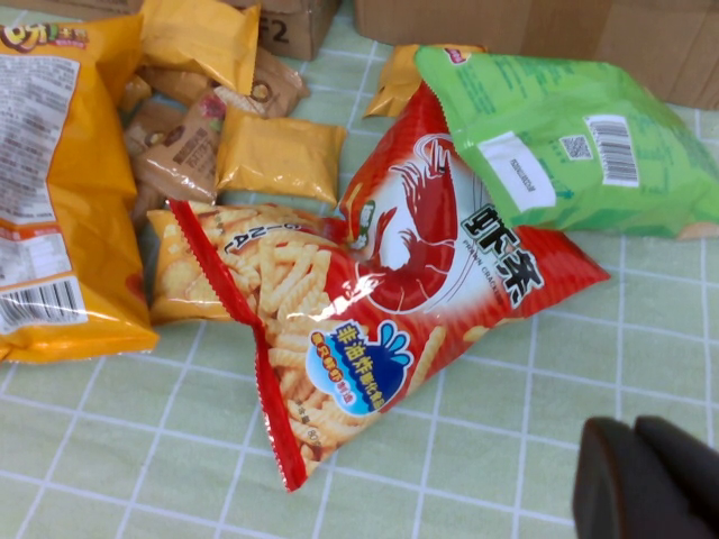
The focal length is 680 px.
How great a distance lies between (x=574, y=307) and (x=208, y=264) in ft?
0.739

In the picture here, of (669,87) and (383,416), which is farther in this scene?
(669,87)

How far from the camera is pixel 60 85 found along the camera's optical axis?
14.96 inches

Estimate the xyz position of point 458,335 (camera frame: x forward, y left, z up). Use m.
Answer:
(0.365, -0.054, -0.027)

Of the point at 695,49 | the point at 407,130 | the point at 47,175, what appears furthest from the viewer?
the point at 695,49

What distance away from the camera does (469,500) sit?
0.368 meters

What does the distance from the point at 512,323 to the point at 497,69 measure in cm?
15.1

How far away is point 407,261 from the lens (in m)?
0.349

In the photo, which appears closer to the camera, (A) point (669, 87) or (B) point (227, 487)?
(B) point (227, 487)

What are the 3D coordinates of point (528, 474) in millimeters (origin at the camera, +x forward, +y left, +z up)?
(375, -94, -104)

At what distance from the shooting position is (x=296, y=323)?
0.342 m

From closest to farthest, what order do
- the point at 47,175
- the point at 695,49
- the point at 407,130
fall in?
the point at 47,175
the point at 407,130
the point at 695,49

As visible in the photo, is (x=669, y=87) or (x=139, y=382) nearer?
(x=139, y=382)

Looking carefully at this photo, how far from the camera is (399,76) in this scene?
0.512 metres

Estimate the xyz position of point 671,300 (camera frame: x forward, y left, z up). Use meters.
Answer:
(0.430, -0.196, -0.010)

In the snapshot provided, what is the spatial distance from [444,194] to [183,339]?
0.178 metres

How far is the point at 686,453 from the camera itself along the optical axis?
10.1cm

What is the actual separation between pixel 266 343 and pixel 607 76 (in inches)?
9.54

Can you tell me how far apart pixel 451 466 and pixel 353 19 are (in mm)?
379

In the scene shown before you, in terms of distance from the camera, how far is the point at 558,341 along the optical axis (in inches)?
16.34

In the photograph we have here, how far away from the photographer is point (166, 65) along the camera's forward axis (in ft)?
1.595

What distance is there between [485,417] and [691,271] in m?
0.171

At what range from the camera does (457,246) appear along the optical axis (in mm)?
365
